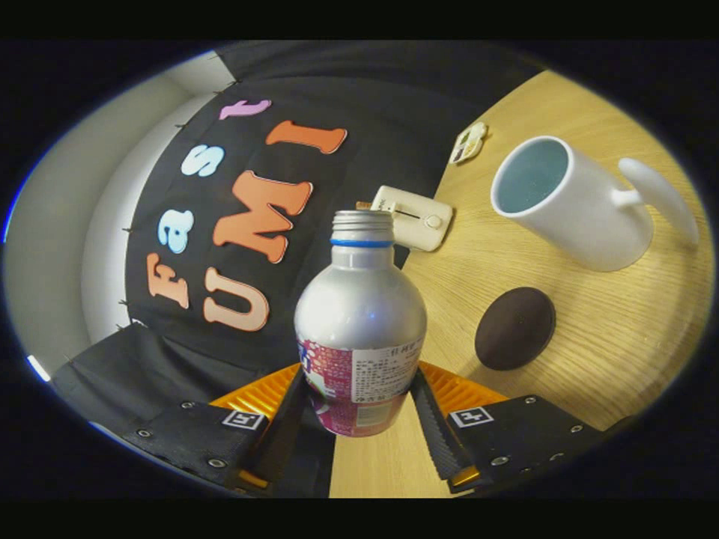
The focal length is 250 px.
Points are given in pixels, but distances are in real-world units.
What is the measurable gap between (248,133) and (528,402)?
3.312 feet

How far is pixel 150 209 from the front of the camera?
750 mm

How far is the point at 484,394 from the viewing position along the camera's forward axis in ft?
0.296

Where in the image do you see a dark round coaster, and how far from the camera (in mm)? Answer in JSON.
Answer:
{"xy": [514, 328], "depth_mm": 165}

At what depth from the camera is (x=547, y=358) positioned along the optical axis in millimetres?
113

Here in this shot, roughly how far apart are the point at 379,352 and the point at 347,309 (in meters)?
0.025

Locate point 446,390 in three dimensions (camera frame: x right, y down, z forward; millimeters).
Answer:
(43, 67, 100)

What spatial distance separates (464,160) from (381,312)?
49.9 centimetres

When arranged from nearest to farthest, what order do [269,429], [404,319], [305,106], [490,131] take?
[269,429] < [404,319] < [490,131] < [305,106]

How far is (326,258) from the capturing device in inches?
31.55

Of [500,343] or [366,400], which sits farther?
[500,343]

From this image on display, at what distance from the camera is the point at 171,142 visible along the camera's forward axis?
0.690 m

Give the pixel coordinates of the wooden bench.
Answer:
[614, 329]

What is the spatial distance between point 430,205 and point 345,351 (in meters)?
0.396

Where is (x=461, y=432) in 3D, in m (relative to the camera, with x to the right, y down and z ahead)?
(0.035, 0.061, 0.059)

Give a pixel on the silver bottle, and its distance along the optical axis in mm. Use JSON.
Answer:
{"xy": [359, 322], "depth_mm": 94}

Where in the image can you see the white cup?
(570, 202)

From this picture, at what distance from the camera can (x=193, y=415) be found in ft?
0.198

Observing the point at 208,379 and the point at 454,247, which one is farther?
the point at 208,379

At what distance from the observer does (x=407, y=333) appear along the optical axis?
0.327 feet

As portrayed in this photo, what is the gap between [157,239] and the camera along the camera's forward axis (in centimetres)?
77.8
